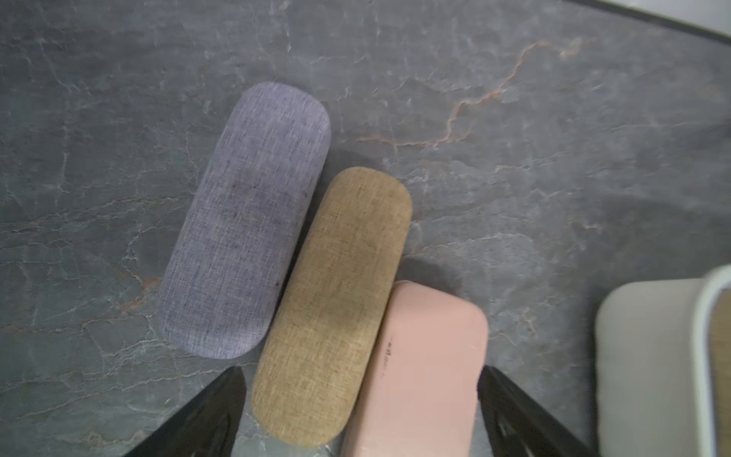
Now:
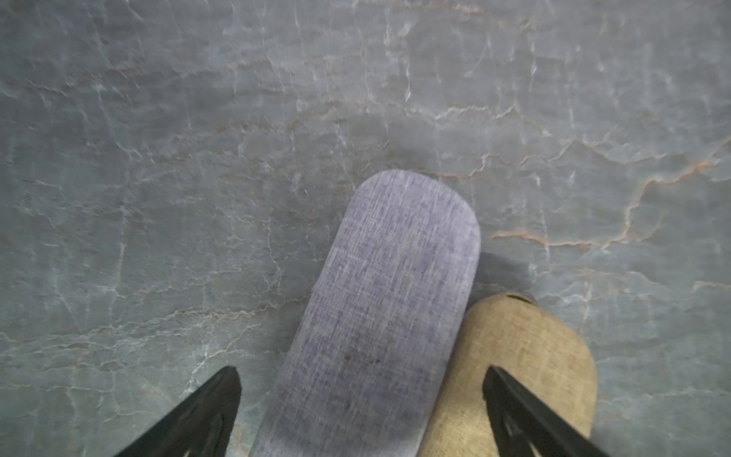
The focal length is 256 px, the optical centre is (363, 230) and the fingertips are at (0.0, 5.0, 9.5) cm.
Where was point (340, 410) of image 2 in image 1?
[230, 217]
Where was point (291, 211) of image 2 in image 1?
[204, 127]
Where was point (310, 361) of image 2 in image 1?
[208, 192]
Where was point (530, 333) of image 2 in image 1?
[366, 179]
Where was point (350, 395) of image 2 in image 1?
[237, 208]
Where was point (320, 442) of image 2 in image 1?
[217, 238]
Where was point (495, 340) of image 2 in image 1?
[344, 186]
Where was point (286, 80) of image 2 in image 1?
[196, 37]
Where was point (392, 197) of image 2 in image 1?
[264, 94]
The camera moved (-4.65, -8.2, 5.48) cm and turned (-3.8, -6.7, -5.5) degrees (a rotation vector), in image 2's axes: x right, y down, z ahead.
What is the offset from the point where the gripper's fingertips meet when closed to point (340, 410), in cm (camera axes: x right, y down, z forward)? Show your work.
Match in image 1: (230, 217)
Lens distortion: small
Without the rotation = (230, 217) rotated by (3.8, 6.7, 5.5) degrees = (268, 190)
Parallax in y = 190 − 410 = -220 px
Pixels from centre = 190 − 230 = -40 px
Depth = (focal length × move down − pixels from centre × move ahead) / parallax = (256 × (-8.2) − (-40) × 5.48) / (-220) = (-2099.2 − (-219.2)) / (-220) = -1880 / (-220) = 8.5 cm
Right of the camera ≈ -0.8 cm
Down from the camera ≈ 5.6 cm
From the fingertips = (right, down, depth) − fingertips = (-0.8, 5.6, 8.5) − (0.0, 5.0, 9.5) = (-0.8, 0.6, -1.0) cm
Is that point where the fingertips would close? yes
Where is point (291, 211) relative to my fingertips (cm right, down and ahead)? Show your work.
Match in image 1: (204, 127)
Lens distortion: small
Without the rotation = (204, 127) rotated by (3.8, 6.7, 5.5) degrees = (250, 101)
Parallax in y = 101 − 211 = -110 px
Pixels from centre = 101 − 230 = -129 px
Depth = (focal length × move down − pixels from centre × move ahead) / parallax = (256 × (-8.2) − (-129) × 5.48) / (-110) = (-2099.2 − (-706.92)) / (-110) = -1392.28 / (-110) = 12.7 cm
Right of the camera = (x − centre x) × depth / focal length = (291 − 363) × 12.7 / 256 = -3.6 cm
Down from the camera = (y − centre y) × depth / focal length = (211 − 230) × 12.7 / 256 = -0.9 cm
From the fingertips = (right, down, depth) − fingertips = (-3.6, -0.9, 12.7) − (0.0, 5.0, 9.5) = (-3.6, -5.9, 3.2) cm
Is that point where the fingertips would close? no
